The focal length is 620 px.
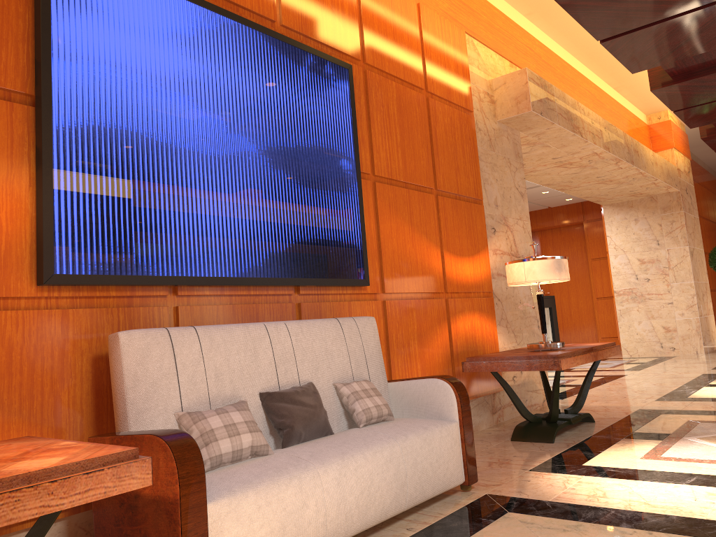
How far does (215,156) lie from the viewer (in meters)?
3.06

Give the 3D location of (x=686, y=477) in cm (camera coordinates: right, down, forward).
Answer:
(167, 118, 314)

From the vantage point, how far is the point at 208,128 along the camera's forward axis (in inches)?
120

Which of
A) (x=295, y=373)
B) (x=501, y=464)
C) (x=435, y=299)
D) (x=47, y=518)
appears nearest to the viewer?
(x=47, y=518)

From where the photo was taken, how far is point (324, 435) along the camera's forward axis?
2.83 meters

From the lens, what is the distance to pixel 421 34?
4984mm

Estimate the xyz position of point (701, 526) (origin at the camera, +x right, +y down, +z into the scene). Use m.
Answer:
(1.35, 1.11, 2.44)

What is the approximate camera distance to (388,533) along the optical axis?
264 centimetres

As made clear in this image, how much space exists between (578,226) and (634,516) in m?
11.3

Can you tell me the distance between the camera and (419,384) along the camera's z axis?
3333mm

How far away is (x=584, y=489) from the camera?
3.07 metres

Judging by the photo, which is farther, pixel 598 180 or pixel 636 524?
pixel 598 180

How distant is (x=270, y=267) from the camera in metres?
3.24

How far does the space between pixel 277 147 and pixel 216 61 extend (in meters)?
0.55

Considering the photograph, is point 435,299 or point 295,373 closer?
point 295,373

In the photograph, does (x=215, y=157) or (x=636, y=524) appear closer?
(x=636, y=524)

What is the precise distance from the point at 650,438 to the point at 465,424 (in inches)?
66.7

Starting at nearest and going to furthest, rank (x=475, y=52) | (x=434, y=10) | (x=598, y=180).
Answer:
(x=434, y=10), (x=475, y=52), (x=598, y=180)

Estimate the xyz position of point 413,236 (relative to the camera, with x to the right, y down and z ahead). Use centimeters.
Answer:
(40, -5, 445)

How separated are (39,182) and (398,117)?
2.71m

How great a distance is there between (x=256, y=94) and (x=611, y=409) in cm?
411

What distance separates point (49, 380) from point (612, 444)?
337 centimetres

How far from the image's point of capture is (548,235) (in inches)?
538
